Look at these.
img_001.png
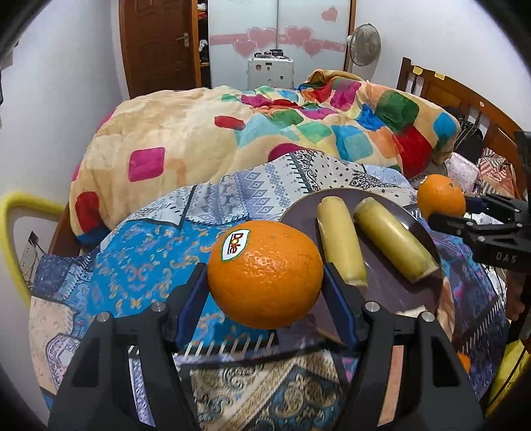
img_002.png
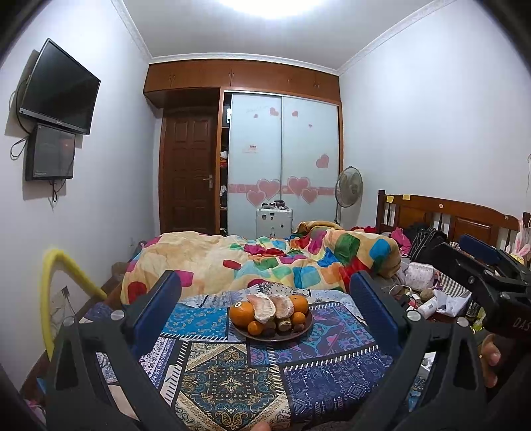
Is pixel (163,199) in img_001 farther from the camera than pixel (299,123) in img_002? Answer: no
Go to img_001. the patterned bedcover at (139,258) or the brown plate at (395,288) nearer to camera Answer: brown plate
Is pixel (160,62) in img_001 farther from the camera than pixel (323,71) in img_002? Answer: no
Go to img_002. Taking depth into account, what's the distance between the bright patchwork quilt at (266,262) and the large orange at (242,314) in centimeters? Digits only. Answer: 55.4
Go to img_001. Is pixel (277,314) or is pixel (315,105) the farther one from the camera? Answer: pixel (315,105)
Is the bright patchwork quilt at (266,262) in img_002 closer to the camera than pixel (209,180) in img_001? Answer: no
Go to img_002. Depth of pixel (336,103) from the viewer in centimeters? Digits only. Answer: 230.6
